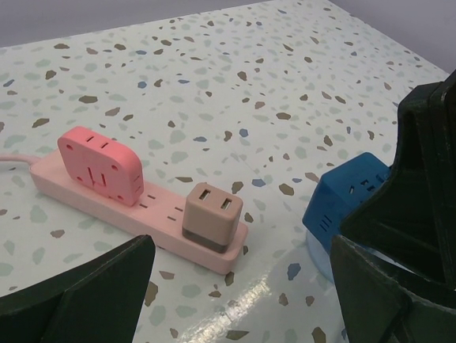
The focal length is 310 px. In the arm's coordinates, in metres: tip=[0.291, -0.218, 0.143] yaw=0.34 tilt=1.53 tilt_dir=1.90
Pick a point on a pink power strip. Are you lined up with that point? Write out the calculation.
Pink power strip: pixel (155, 215)
Spot straight below the gripper: (222, 323)
Gap right in the image ≈ -0.064 m
Gap up in the image ≈ 0.076 m
Image right, in the arm's axes = (cos(yaw), sin(yaw)) = (cos(0.34), sin(0.34)) = (0.943, 0.333)
Image up, in the arm's axes = (-sin(yaw), cos(yaw)) = (-0.333, 0.943)
Move = gap right × image right + gap up × image up = -0.064 × (0.943, 0.333) + 0.076 × (-0.333, 0.943) = (-0.086, 0.050) m
Target = tip + move = (0.291, -0.218) + (-0.086, 0.050) = (0.205, -0.168) m
Distance to move = √((-0.086)² + 0.050²) = 0.099 m
Lined up (within 0.02 m)? 0.099 ≥ 0.02, so no
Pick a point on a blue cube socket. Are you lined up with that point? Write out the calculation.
Blue cube socket: pixel (350, 184)
Spot straight below the gripper: (222, 323)
Gap right in the image ≈ 0.082 m
Gap up in the image ≈ 0.071 m
Image right, in the arm's axes = (cos(yaw), sin(yaw)) = (cos(0.34), sin(0.34)) = (0.943, 0.333)
Image up, in the arm's axes = (-sin(yaw), cos(yaw)) = (-0.333, 0.943)
Move = gap right × image right + gap up × image up = 0.082 × (0.943, 0.333) + 0.071 × (-0.333, 0.943) = (0.054, 0.094) m
Target = tip + move = (0.291, -0.218) + (0.054, 0.094) = (0.345, -0.124) m
Distance to move = √(0.054² + 0.094²) = 0.108 m
Lined up (within 0.02 m)? 0.108 ≥ 0.02, so no
